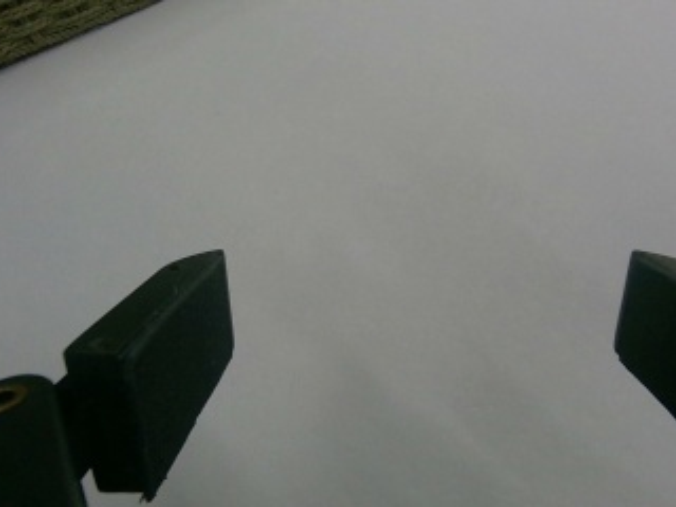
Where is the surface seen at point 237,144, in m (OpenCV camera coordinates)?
(-0.055, -0.061, 0.261)

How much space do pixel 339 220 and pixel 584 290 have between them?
0.118 m

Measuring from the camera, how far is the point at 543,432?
168 mm

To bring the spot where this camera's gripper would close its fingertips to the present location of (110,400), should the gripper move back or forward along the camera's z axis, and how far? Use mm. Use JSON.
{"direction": "back", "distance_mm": 46}

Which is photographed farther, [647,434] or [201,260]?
[647,434]

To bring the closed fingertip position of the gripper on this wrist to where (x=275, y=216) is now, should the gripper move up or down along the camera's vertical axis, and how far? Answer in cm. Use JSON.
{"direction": "up", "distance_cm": 2.5}

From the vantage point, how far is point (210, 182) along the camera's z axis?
24.8 cm

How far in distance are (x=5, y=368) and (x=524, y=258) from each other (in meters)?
0.230

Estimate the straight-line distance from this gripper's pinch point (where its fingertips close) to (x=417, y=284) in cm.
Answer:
9.6

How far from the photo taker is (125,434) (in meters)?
0.066

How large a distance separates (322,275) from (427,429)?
3.19 inches

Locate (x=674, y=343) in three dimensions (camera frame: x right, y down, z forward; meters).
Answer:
(0.060, 0.016, 0.076)

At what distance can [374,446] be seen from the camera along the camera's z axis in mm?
172

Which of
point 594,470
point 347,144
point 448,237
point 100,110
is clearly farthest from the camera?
point 100,110

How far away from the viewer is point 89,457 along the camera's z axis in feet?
0.219

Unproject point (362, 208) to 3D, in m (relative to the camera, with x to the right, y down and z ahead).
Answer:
(0.013, -0.023, 0.231)

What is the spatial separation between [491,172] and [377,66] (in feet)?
0.353

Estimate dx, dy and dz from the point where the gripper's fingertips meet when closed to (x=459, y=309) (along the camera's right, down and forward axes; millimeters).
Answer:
(34, 18, 86)

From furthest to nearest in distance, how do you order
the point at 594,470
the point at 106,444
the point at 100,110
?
the point at 100,110 > the point at 594,470 > the point at 106,444

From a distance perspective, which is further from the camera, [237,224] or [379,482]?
[237,224]

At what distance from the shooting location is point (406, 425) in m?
0.175

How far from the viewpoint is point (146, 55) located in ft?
1.019

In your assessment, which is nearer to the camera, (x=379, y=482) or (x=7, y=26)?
(x=379, y=482)

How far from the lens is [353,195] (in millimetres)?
235

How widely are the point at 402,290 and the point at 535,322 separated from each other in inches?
2.32

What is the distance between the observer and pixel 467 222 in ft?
0.722

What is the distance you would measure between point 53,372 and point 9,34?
23.0 centimetres
